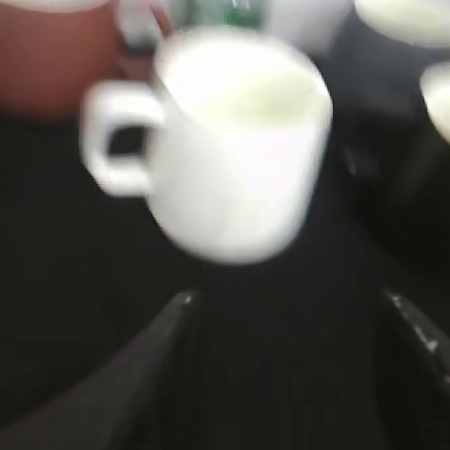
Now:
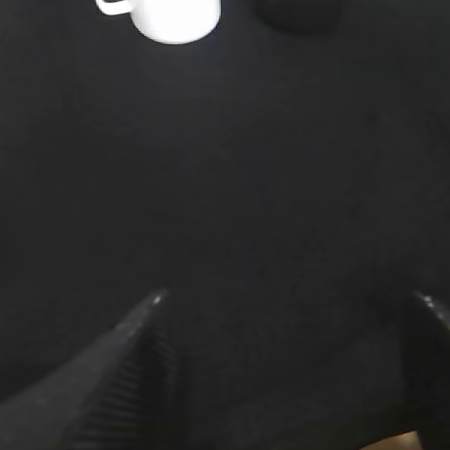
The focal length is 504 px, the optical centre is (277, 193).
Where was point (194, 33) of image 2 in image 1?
[254, 244]
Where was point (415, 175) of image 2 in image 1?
out of view
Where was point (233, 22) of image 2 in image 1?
[321, 225]
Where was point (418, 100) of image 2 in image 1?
out of view
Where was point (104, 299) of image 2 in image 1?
out of view
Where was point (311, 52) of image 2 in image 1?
out of view
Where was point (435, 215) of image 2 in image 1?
out of view
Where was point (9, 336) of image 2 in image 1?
out of view
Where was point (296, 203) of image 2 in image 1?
out of view
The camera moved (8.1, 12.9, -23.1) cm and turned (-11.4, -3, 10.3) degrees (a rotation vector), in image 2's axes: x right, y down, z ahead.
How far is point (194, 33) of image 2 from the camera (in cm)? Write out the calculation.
Same point in image 1: (254, 244)
Lens distortion: small
Without the rotation = (254, 244) rotated by (11.4, 3, -10.3) degrees = (281, 145)
Disparity in y = 145 - 33 = 112 px
Pixels from centre = 145 - 193 = -48 px
Depth = (focal length * move down - pixels from centre * move ahead) / disparity = (504 * 12.9 - (-48) * (-23.1)) / 112 = (6501.6 - 1108.8) / 112 = 5392.8 / 112 = 48.1 cm
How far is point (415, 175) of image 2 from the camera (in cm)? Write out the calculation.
Same point in image 1: out of view, so can't triangulate
Estimated depth ≈ 40.6 cm
